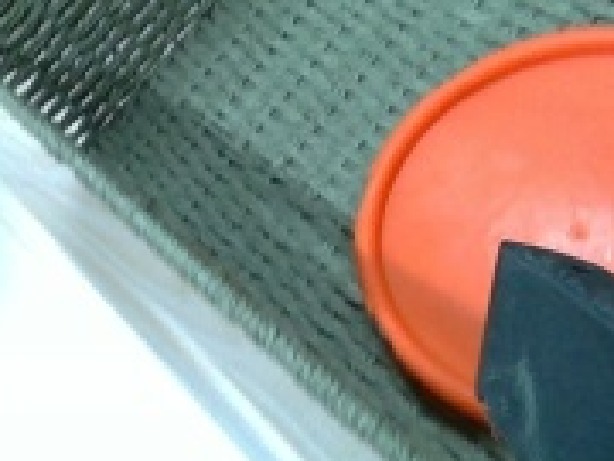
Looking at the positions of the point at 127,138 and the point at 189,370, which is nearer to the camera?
the point at 189,370

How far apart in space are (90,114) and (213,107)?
0.07 meters

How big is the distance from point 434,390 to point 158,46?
24.8 cm

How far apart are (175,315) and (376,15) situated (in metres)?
0.17

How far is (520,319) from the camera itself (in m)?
0.10

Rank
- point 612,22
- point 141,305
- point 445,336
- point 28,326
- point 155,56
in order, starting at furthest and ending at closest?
point 155,56 → point 28,326 → point 141,305 → point 612,22 → point 445,336

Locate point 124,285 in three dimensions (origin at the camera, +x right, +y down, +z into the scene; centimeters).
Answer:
(-9.2, 2.8, 36.8)

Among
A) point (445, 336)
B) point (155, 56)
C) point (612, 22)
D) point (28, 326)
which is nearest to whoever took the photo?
point (445, 336)

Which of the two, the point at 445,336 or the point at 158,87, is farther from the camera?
the point at 158,87

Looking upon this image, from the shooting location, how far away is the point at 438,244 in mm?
287

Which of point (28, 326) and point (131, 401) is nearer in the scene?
point (131, 401)

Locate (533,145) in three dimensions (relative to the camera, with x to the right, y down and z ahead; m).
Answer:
(0.079, -0.031, 0.291)

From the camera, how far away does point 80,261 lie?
38.9 cm

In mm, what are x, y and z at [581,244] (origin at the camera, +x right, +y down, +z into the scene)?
(89, 4, 273)

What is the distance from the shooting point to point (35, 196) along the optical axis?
42.8 centimetres

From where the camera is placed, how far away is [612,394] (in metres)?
0.08

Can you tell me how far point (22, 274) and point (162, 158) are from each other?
0.11 meters

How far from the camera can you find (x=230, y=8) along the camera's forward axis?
1.367 ft

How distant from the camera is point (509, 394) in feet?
0.33

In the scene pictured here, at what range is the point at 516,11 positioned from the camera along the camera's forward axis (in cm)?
34.3

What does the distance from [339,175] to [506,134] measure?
74 mm

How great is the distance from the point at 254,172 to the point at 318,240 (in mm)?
54

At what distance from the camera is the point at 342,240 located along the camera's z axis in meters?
0.32
